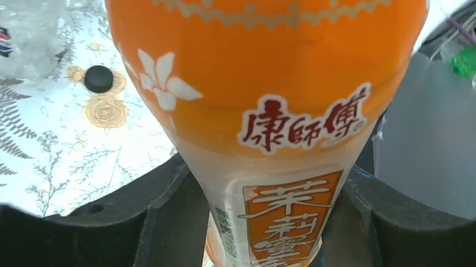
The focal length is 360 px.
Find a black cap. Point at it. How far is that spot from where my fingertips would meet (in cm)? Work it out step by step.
Where the fingertips would meet: pixel (263, 144), depth ≈ 14.9 cm
Black cap: pixel (99, 76), depth ≈ 39.4 cm
Forward = object depth - fingertip depth = 39.4 - 14.9 = 24.5 cm
Right of the fingertips ≈ -18.2 cm
Down from the fingertips ≈ -4.4 cm
Distance = √(forward² + right² + down²) = √(24.5² + (-18.2)² + (-4.4)²) = 30.8 cm
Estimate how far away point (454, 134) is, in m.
0.667
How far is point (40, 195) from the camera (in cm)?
32.0
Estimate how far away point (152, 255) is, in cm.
7.1
